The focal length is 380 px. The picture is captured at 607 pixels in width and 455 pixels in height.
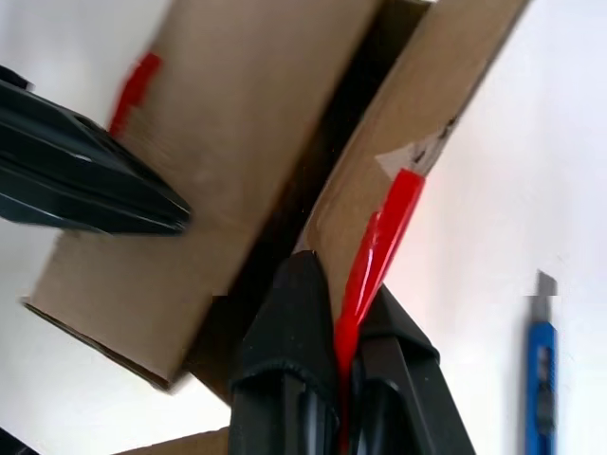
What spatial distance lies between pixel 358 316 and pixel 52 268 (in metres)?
0.105

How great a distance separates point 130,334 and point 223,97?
0.077 meters

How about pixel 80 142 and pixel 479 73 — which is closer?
pixel 479 73

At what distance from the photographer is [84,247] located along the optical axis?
11.6cm

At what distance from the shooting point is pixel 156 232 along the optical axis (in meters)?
0.102

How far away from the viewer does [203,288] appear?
0.110m

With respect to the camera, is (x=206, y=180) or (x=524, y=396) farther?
(x=524, y=396)

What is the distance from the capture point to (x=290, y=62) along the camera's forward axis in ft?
0.357

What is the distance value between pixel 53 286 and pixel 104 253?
0.071ft

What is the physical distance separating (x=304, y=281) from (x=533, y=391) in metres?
0.196

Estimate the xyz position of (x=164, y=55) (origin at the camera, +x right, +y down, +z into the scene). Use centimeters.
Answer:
(-4.1, -5.3, 11.6)

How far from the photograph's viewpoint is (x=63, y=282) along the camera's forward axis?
117mm

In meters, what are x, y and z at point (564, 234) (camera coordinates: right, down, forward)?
(0.146, 0.005, 0.201)

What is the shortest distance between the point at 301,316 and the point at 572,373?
21.5 cm

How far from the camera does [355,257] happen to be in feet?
0.203

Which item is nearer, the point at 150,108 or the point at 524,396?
the point at 150,108

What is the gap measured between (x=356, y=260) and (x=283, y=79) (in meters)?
0.070

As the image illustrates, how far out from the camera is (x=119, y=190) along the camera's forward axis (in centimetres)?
9.7

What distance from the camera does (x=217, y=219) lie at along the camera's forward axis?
11.1 centimetres

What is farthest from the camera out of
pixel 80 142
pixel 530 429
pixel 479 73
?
pixel 530 429

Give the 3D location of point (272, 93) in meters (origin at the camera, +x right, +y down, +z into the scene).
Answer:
(-0.007, -0.039, 0.110)

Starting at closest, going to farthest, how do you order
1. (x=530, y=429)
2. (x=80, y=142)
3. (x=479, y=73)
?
(x=479, y=73), (x=80, y=142), (x=530, y=429)

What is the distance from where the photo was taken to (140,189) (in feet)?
0.323
